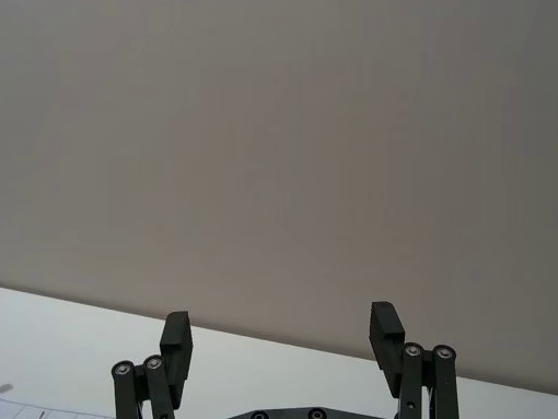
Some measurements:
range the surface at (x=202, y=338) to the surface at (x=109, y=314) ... 4.6 in
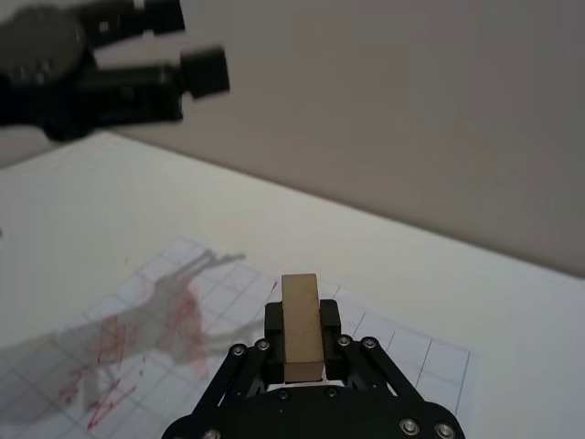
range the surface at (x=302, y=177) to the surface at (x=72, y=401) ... 12.3 in
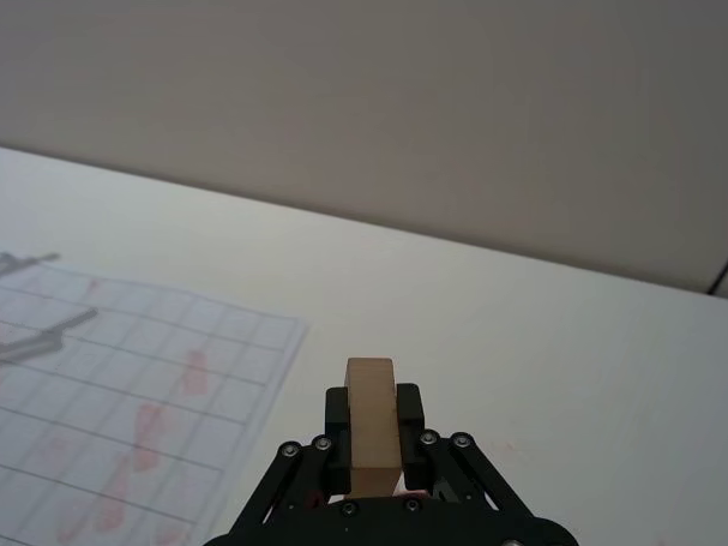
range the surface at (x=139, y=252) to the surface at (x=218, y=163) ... 4.8 in
